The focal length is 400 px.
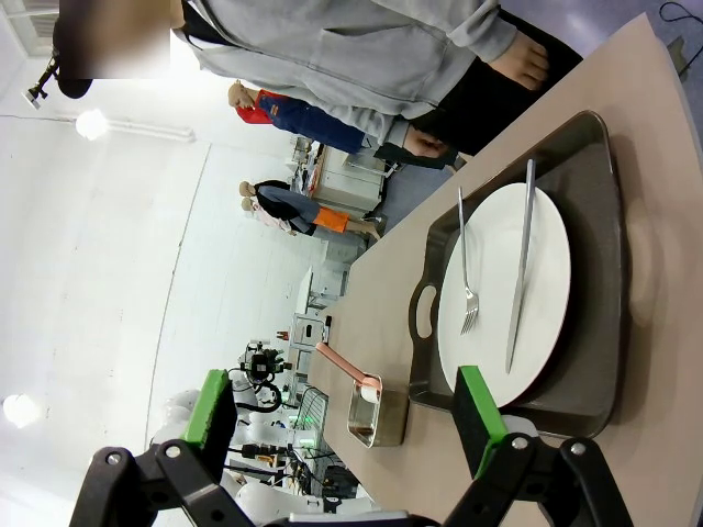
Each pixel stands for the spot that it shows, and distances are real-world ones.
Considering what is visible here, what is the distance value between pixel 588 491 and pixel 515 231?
0.39 metres

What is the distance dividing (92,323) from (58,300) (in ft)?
1.84

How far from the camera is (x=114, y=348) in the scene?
4163mm

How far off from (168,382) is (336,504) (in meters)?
4.04

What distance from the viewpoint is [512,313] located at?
0.39m

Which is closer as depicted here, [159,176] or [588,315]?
[588,315]

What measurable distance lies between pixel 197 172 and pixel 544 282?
16.107 feet

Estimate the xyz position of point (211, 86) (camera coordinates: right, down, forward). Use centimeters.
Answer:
(-149.0, -192.9, 369.8)

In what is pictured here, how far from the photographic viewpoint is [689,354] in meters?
0.20

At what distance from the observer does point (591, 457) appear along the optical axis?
0.267ft

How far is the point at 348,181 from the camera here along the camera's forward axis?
4.07 meters

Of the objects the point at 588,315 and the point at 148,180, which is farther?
the point at 148,180

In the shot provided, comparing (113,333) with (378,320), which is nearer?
(378,320)

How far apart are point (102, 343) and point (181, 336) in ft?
3.41

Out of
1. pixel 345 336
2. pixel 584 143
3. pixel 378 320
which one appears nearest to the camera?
pixel 584 143

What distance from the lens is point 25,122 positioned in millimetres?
3865

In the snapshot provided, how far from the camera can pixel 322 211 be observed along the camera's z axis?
12.946 feet

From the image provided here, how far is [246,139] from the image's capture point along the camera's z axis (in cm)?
464.6

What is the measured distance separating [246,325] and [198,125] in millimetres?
2498

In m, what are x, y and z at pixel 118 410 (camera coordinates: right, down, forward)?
(-2.893, 1.724, 4.096)

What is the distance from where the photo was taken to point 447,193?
0.68 m

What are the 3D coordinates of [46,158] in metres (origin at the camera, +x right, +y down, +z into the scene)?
(-4.036, -1.465, 3.986)

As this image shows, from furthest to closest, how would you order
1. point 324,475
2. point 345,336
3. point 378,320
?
point 324,475 > point 345,336 > point 378,320
